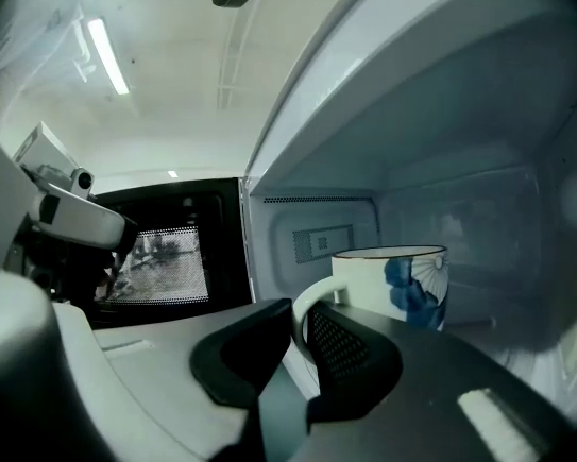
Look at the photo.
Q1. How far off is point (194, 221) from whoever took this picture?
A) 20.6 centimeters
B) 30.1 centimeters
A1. A)

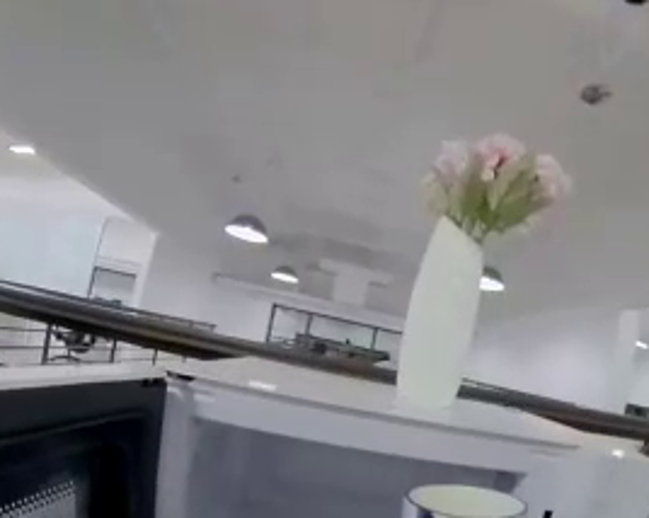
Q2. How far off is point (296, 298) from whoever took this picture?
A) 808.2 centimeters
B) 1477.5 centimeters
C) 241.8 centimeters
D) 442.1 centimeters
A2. A)

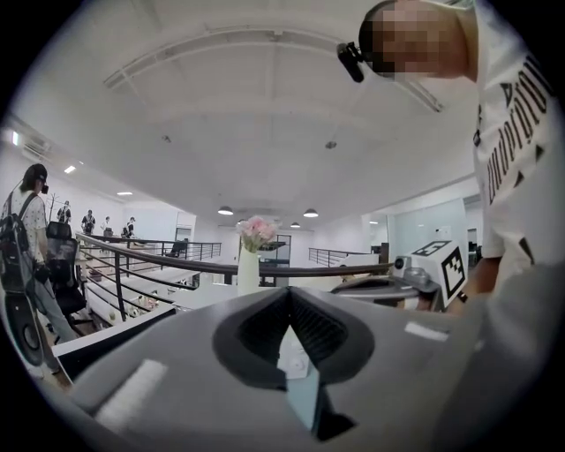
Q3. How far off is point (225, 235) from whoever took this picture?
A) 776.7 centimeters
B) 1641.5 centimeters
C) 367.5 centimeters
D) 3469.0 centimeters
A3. A)

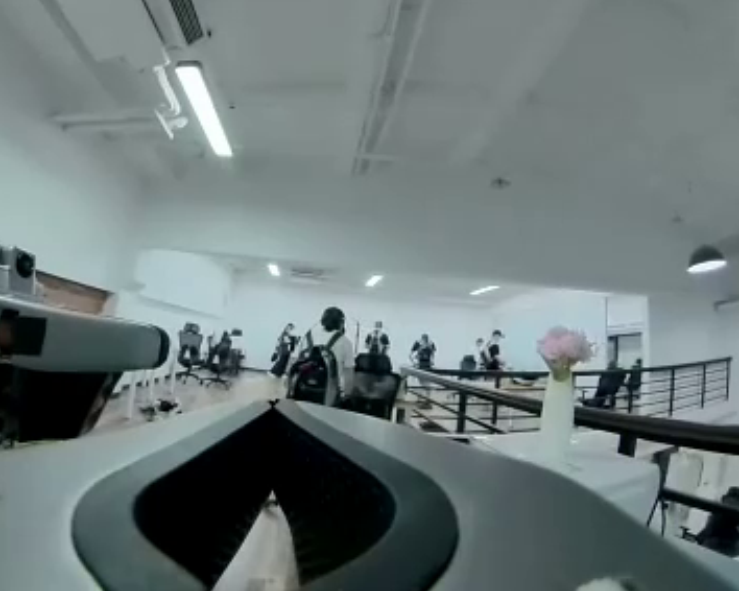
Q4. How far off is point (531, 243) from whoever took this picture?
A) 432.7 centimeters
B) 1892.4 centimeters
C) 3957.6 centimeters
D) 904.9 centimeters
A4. A)

